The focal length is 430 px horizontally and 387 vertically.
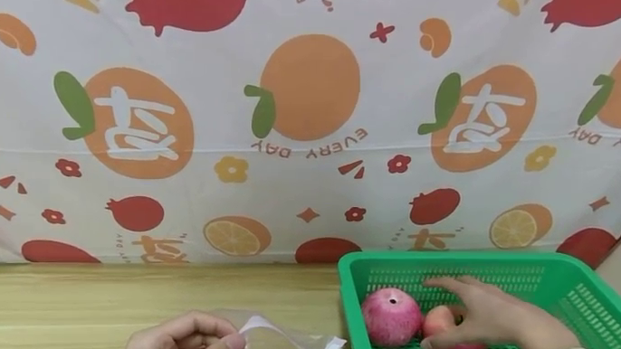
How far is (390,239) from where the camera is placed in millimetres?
673

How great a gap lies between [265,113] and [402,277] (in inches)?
12.07

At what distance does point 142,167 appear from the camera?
51.2cm

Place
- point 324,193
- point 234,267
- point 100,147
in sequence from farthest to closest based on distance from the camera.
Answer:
point 234,267, point 324,193, point 100,147

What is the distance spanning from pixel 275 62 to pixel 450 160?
0.277 metres

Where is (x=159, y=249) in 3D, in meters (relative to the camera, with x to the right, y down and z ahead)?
(-0.228, 0.126, 0.620)

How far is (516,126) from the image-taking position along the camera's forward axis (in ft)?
1.874

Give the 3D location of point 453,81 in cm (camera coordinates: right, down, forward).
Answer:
(15.7, -11.3, 50.2)

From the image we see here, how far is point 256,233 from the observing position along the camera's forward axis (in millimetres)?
615

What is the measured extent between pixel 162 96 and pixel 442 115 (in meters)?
0.323

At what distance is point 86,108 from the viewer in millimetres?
456

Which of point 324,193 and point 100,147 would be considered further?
point 324,193

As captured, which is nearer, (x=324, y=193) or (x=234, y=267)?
(x=324, y=193)

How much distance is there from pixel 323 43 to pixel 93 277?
48.5 cm

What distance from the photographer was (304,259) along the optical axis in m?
0.677

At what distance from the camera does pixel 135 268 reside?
0.632 metres

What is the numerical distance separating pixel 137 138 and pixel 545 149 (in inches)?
20.77

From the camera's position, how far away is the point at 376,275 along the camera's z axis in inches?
23.01

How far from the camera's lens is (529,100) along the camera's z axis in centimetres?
55.0

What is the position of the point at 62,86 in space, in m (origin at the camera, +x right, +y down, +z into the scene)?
(-0.259, -0.101, 0.439)

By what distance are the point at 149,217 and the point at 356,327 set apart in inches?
12.58

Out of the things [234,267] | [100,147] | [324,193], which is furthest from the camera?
[234,267]
